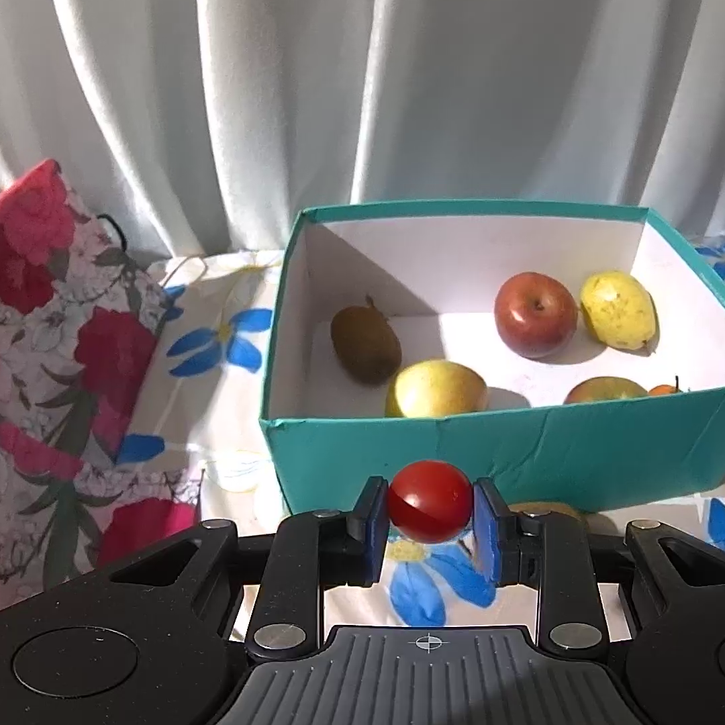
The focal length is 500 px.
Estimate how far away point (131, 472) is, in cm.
30.7
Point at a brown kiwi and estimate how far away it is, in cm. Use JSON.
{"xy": [367, 348], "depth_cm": 35.6}
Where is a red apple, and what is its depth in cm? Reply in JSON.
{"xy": [535, 312], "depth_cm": 36.6}
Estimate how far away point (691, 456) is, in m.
0.27
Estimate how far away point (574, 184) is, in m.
0.53
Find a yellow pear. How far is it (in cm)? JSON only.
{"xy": [434, 388], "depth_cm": 30.0}
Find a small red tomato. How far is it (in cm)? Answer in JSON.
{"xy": [431, 497], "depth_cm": 13.5}
